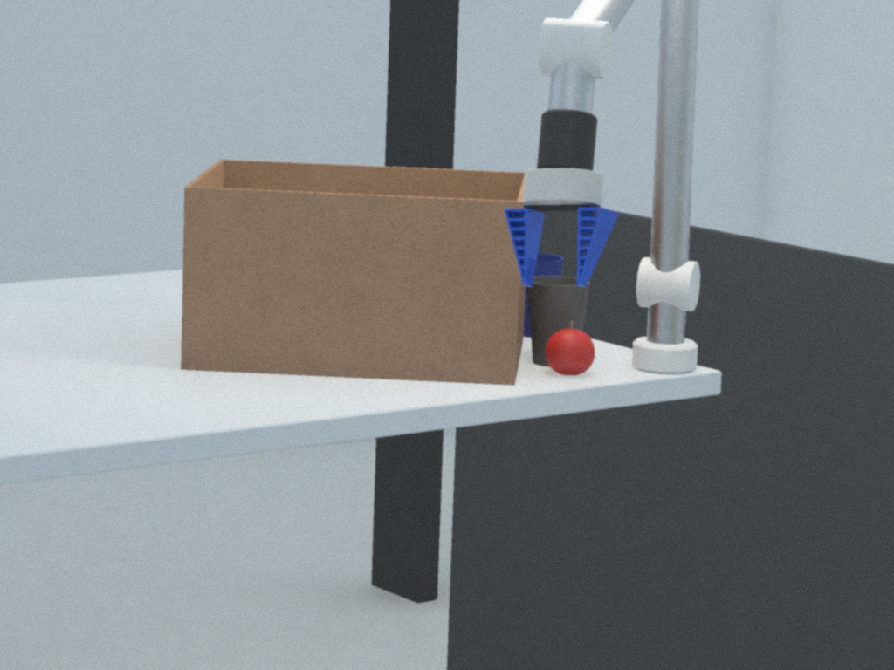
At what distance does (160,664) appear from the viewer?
16.927 feet

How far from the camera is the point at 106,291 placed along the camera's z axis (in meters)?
3.800

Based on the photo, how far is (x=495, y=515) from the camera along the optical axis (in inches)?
170.77

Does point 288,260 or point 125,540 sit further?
point 125,540

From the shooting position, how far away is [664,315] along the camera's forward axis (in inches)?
131.69

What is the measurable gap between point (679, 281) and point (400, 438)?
235.6 cm

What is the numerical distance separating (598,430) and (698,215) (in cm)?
346.7

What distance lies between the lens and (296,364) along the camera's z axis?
3252mm

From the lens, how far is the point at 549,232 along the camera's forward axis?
4175 millimetres

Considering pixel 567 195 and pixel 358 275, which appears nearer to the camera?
pixel 567 195

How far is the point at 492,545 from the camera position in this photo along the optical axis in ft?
14.269

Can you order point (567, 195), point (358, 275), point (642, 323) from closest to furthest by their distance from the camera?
point (567, 195), point (358, 275), point (642, 323)

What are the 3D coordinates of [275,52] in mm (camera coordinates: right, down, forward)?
(-429, -707, 6828)

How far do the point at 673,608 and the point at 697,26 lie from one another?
42.05 inches

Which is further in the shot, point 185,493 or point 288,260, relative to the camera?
point 185,493

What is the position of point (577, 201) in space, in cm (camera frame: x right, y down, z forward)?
(13.4, -13.8, 281.1)

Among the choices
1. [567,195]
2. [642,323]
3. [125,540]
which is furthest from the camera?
[125,540]

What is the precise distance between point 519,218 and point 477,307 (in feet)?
1.260

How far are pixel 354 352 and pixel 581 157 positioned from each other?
52.9 centimetres

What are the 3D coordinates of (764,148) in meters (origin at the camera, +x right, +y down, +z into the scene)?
(0.883, -0.519, 7.589)

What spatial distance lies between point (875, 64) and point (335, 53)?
4.681 ft

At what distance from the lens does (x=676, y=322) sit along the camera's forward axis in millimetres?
3348

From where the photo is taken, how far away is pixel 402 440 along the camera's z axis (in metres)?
5.628
